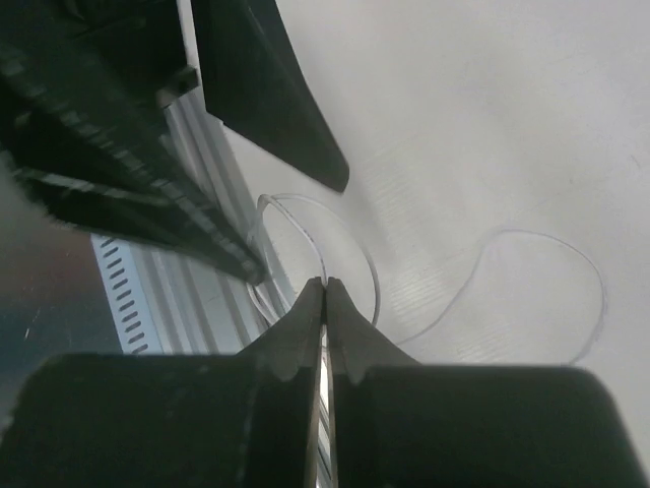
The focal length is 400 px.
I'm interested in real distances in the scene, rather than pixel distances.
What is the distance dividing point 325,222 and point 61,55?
0.245 meters

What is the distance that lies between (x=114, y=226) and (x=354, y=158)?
0.233 metres

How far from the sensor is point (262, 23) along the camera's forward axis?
0.140 metres

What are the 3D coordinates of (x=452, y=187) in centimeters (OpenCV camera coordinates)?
(9.8, -4.8, 30.8)

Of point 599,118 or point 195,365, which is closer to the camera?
point 195,365

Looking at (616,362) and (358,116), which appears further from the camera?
(358,116)

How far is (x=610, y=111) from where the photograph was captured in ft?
0.954

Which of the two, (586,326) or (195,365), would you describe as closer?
(195,365)

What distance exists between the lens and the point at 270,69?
0.149 meters

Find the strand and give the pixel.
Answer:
(528, 233)

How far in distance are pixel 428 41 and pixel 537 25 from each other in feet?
0.284

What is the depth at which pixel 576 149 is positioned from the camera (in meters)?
0.291

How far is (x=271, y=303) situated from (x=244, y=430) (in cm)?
29.6

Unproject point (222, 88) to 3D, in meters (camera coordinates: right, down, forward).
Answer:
(-0.045, -0.069, 0.170)

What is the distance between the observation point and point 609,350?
0.850 feet

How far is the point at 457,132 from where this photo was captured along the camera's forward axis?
31.6 cm

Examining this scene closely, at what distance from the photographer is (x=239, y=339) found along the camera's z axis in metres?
0.326

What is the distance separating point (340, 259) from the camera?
1.045 feet
